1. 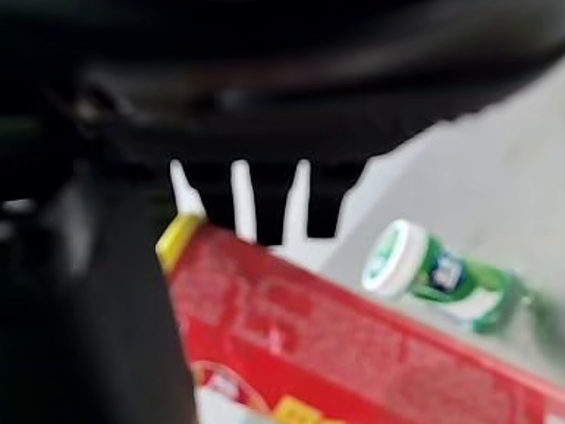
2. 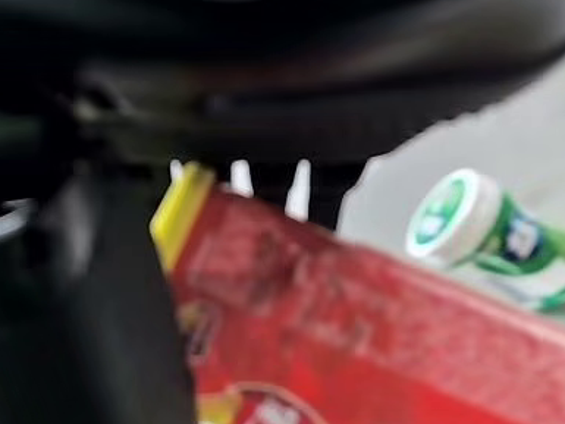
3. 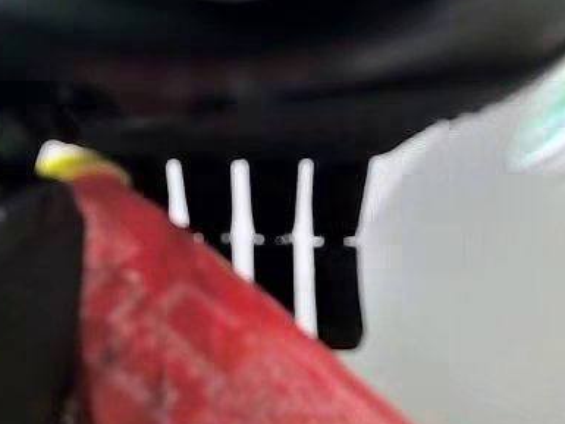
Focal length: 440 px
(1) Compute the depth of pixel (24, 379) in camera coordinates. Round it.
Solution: In camera coordinates, pixel (24, 379) has a depth of 2 inches.
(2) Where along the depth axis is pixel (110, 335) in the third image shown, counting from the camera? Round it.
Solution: Measured from the camera, pixel (110, 335) in the third image shown is 3 inches away.
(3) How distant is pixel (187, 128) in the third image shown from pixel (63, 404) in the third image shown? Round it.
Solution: From pixel (63, 404) in the third image shown to pixel (187, 128) in the third image shown it is 2 inches.
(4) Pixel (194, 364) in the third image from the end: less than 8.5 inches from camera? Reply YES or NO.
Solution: YES
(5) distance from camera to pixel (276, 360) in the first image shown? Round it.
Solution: The camera is separated from pixel (276, 360) in the first image shown by 5 inches.
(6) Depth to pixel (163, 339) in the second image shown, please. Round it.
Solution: Along the camera's viewing axis, pixel (163, 339) in the second image shown is 3 inches out.
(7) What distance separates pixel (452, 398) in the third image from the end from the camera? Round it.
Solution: From the look of it, pixel (452, 398) in the third image from the end is 6 inches from the camera.
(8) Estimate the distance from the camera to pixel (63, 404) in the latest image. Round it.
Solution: From where the picture was taken, pixel (63, 404) in the latest image is about 3 inches away.
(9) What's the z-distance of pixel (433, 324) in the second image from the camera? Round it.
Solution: The z-distance from the camera to pixel (433, 324) in the second image is 4 inches.
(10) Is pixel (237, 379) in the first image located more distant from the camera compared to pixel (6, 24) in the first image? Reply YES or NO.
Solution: YES
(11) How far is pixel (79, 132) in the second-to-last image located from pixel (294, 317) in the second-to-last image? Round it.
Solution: The segment joining pixel (79, 132) in the second-to-last image and pixel (294, 317) in the second-to-last image has a length of 2 inches.
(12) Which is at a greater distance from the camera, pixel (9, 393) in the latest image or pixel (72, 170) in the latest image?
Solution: Of pixel (9, 393) in the latest image and pixel (72, 170) in the latest image, the one farther from the camera is pixel (72, 170) in the latest image.
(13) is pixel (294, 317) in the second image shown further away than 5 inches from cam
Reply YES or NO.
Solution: NO
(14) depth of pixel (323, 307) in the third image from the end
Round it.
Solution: Relative to the camera, pixel (323, 307) in the third image from the end sits at a depth of 6 inches.
